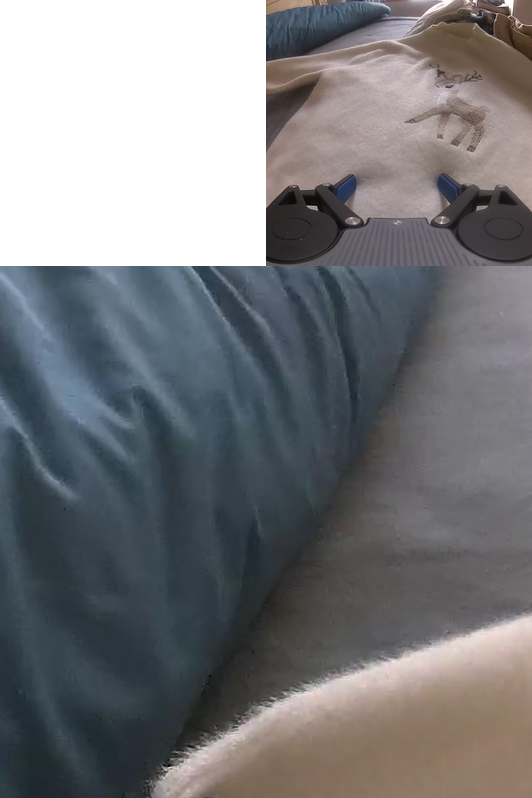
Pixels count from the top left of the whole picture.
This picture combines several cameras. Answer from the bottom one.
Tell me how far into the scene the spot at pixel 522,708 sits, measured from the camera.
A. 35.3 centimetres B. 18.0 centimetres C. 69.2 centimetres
B
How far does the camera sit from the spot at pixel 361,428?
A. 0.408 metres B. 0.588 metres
A
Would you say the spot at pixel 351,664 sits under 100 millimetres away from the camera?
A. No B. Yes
A
